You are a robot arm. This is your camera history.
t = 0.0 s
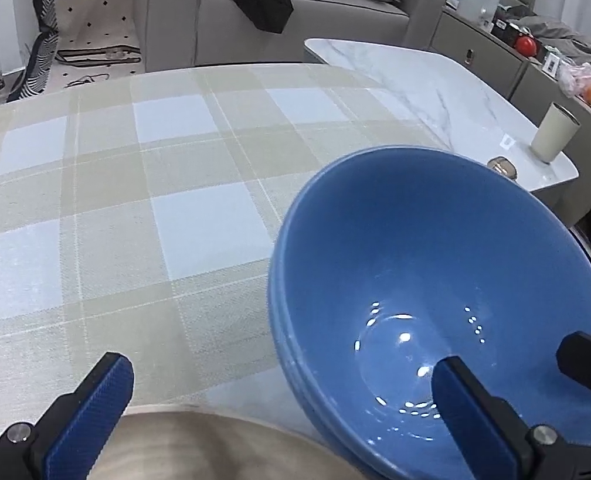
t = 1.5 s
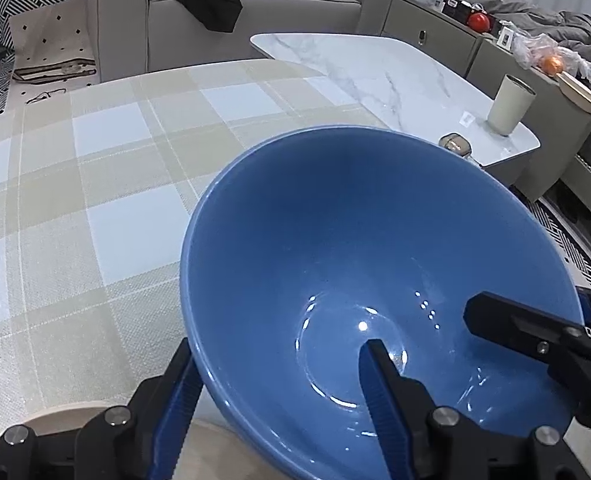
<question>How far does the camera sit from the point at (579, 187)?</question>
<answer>1.680 meters</answer>
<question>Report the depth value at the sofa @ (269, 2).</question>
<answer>1.653 meters</answer>
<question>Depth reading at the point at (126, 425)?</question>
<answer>0.070 meters</answer>
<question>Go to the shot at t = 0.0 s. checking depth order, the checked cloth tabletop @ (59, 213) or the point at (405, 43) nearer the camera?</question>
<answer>the checked cloth tabletop @ (59, 213)</answer>
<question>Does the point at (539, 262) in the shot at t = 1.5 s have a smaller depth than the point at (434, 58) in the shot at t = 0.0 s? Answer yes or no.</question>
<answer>yes</answer>
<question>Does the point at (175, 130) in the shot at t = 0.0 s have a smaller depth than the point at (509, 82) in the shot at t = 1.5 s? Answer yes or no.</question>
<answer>yes</answer>
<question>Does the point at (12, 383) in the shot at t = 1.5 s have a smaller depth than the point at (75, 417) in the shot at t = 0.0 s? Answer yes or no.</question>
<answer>no</answer>
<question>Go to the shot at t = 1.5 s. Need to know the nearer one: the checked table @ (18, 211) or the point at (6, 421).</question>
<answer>the point at (6, 421)</answer>
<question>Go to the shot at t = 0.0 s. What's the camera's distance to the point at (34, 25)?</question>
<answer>1.570 meters</answer>
